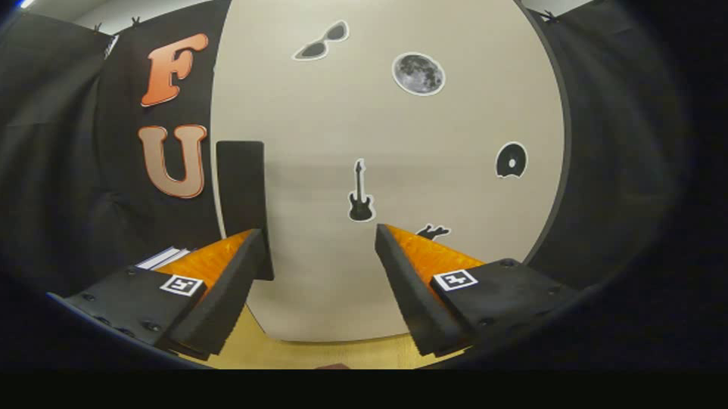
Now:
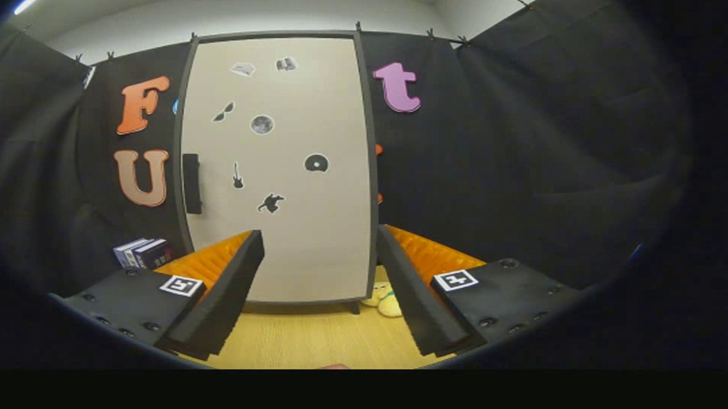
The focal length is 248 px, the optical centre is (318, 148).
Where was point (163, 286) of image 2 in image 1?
on the gripper
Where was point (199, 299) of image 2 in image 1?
on the gripper
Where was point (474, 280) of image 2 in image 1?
on the gripper
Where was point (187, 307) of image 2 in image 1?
on the gripper
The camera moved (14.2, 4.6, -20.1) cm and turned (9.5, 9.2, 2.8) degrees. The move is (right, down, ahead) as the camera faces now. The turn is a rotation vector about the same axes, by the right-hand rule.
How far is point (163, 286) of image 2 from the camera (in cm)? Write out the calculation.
In image 1: it moves with the camera, so can't triangulate
Depth by eye ≈ 6.6 cm
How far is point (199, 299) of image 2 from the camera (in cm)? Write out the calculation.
In image 1: it moves with the camera, so can't triangulate
Depth by eye ≈ 6.8 cm
